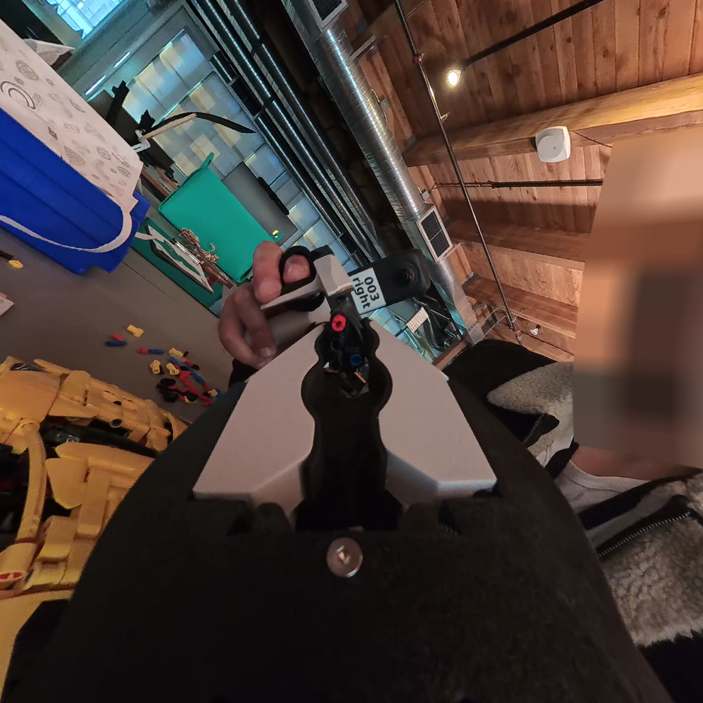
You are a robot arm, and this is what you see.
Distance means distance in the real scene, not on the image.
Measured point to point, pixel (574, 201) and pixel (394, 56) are 247 centimetres apart.
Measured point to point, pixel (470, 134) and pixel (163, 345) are 381 centimetres apart.
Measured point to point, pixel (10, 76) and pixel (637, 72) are 315 centimetres apart.
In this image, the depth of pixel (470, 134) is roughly 308 centimetres.
